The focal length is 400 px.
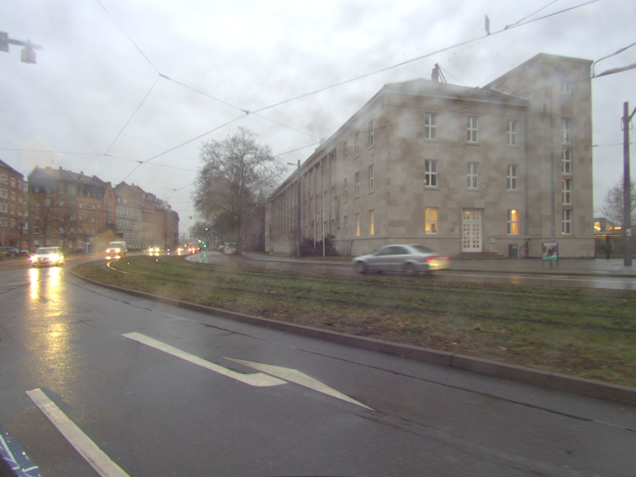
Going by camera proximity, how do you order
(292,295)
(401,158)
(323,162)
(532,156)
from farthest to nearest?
1. (323,162)
2. (532,156)
3. (401,158)
4. (292,295)

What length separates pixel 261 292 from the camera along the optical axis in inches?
468

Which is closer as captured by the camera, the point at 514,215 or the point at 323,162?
the point at 514,215

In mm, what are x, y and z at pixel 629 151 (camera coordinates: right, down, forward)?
(17187, -4673, 22157)

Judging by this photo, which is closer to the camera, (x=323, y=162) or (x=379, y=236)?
(x=379, y=236)

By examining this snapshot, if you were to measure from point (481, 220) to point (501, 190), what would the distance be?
2.77 m

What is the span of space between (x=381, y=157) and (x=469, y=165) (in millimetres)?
7618

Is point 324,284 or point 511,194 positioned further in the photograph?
point 511,194

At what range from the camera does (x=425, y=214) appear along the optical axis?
29602mm

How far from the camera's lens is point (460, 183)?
100.0 feet

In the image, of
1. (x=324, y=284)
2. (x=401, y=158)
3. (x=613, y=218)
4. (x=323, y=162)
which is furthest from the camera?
(x=613, y=218)

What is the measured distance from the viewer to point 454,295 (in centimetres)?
1073

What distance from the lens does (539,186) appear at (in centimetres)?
3090

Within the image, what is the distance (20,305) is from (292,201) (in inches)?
2224

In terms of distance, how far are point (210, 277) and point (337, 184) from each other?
24899mm

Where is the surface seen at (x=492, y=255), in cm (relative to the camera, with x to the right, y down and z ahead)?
(1298, 122, 2969)

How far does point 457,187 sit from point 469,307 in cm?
2364

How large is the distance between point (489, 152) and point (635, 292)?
22.4m

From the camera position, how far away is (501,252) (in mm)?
31197

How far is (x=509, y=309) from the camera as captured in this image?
816 centimetres

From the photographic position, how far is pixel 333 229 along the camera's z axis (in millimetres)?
43610

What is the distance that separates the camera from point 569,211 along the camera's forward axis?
31724mm

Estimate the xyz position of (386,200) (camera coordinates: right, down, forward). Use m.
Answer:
(4.98, -2.66, 28.98)
